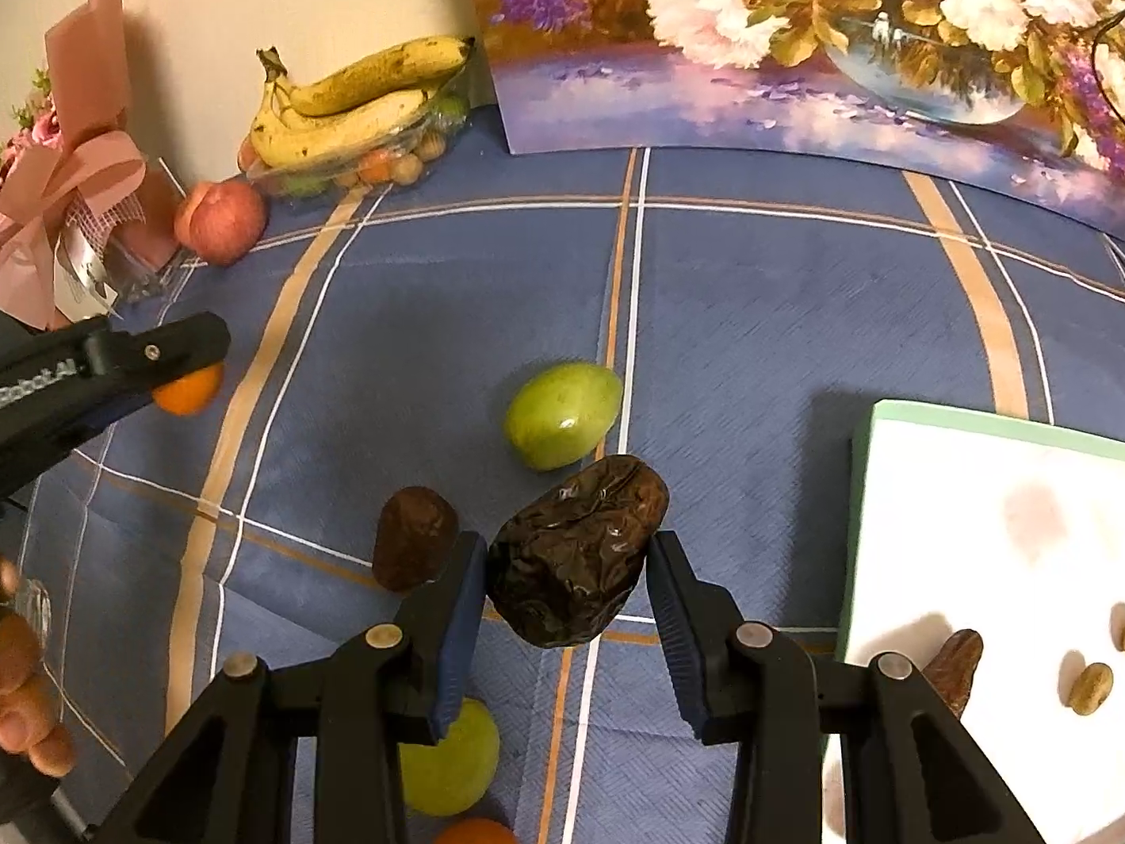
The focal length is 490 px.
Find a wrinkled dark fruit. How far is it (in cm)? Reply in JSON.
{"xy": [566, 560], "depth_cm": 10.4}
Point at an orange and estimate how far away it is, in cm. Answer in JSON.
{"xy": [188, 395], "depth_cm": 13.2}
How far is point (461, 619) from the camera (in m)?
0.085
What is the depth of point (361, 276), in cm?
28.7
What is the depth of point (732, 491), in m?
0.186
